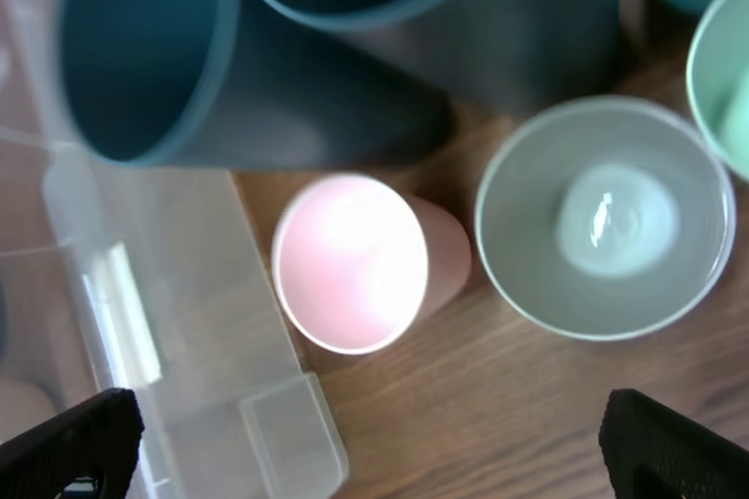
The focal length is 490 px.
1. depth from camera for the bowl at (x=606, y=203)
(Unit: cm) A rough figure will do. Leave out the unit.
23
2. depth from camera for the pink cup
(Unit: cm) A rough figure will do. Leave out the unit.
26
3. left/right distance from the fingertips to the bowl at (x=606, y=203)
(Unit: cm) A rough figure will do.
11 to the right
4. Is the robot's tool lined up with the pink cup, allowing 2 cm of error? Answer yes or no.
no
